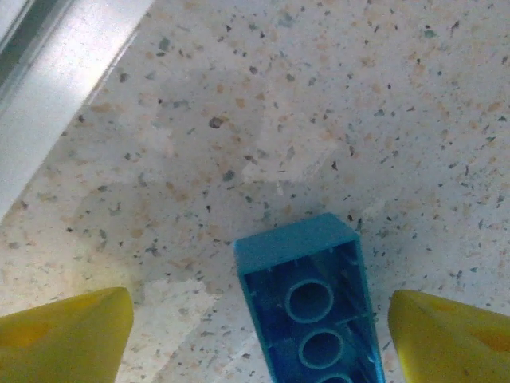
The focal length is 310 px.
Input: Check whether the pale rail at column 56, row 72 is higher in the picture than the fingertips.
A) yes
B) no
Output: A) yes
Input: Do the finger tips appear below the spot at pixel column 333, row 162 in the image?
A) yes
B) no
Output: A) yes
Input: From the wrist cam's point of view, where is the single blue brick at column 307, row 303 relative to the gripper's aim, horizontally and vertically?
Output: 1.3 cm to the right / 0.8 cm up
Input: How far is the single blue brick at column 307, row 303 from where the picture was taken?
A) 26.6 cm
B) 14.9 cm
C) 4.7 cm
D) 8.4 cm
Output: D) 8.4 cm
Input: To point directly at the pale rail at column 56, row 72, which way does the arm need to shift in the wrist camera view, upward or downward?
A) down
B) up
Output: B) up
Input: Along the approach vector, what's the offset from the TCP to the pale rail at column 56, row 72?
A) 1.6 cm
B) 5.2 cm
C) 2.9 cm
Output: A) 1.6 cm
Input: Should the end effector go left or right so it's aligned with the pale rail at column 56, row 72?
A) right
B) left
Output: B) left
